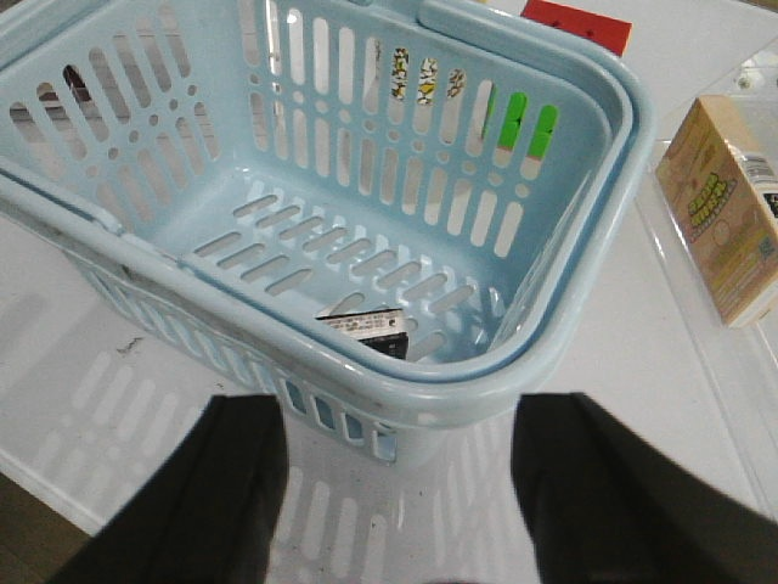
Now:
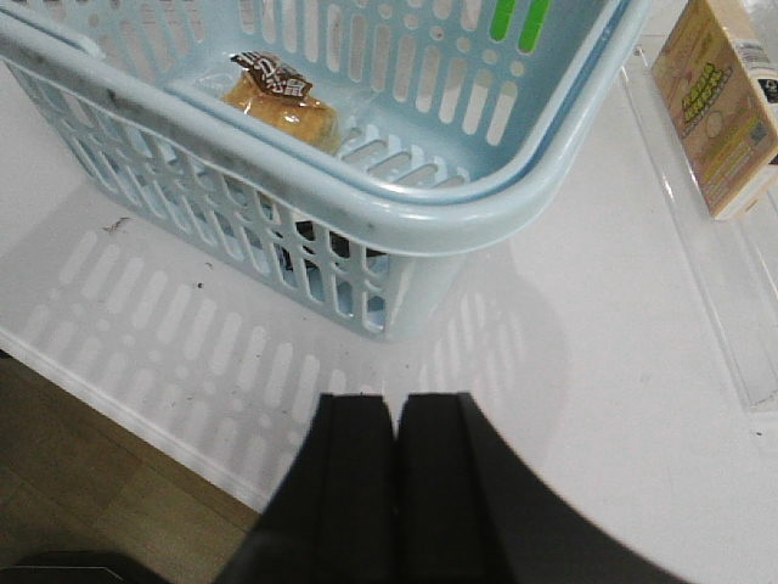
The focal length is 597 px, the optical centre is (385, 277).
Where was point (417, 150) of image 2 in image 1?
[426, 260]
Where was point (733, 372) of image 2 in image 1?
[758, 494]
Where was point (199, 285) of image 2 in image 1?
hidden
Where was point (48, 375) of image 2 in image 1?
[57, 508]
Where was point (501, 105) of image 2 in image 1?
[507, 221]
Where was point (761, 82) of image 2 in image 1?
[766, 196]
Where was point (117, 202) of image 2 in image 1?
[131, 323]
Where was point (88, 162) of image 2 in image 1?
[103, 291]
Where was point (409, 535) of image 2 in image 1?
on the gripper
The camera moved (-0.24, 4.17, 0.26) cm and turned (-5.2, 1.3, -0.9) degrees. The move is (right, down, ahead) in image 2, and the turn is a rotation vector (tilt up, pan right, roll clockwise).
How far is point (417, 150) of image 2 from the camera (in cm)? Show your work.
In image 1: (426, 260)
Lens distortion: small
Without the rotation = (426, 260) rotated by (5.2, -1.3, 0.9) degrees = (413, 206)
Parallax in y = 206 - 150 = 56 px
Pixels from centre = 206 - 277 = -71 px
Depth = (focal length * move down - pixels from centre * move ahead) / parallax = (597 * 4.17 - (-71) * 0.26) / 56 = (2489.49 - (-18.46)) / 56 = 2507.95 / 56 = 44.8 cm
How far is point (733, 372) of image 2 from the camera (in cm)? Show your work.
In image 1: (758, 494)
Lens distortion: small
Without the rotation = (758, 494) rotated by (5.2, -1.3, 0.9) degrees = (726, 437)
Parallax in y = 437 - 372 = 65 px
Pixels from centre = 437 - 277 = 160 px
Depth = (focal length * move down - pixels from centre * move ahead) / parallax = (597 * 4.17 - 160 * 0.26) / 65 = (2489.49 - 41.6) / 65 = 2447.89 / 65 = 37.7 cm
